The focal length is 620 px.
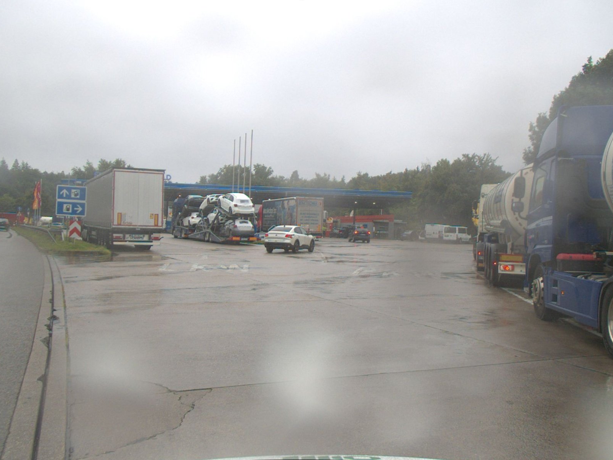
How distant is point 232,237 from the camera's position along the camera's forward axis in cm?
4479

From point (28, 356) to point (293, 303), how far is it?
5.88 m

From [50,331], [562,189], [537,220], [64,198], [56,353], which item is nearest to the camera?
[56,353]

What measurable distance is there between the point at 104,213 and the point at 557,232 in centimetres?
2736

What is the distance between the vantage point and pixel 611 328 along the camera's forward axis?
7.05 metres

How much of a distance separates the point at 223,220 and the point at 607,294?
41.7 m

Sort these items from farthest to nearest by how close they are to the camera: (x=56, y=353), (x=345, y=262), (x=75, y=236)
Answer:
(x=75, y=236)
(x=345, y=262)
(x=56, y=353)

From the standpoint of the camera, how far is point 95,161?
32963 mm

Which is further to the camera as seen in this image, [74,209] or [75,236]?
[74,209]

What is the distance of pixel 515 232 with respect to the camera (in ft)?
54.2

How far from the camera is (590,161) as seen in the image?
34.0ft

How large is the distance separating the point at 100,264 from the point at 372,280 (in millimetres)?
17495

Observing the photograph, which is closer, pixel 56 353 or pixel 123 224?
pixel 56 353

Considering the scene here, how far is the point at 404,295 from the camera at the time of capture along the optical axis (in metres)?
14.2

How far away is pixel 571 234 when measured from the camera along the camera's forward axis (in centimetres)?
1039

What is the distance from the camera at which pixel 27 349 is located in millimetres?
7270

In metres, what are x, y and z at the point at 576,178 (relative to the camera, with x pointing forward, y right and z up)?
(10.30, 4.47, 0.82)

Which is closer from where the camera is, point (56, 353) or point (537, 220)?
point (56, 353)

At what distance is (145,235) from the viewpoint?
31.3 m

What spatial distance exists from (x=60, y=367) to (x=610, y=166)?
24.2 feet

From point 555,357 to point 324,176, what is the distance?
4813 centimetres

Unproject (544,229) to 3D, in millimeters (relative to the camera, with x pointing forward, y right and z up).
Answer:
(10838, 4142, 6)

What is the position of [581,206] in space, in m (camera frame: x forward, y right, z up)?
(10.26, 4.53, 0.37)
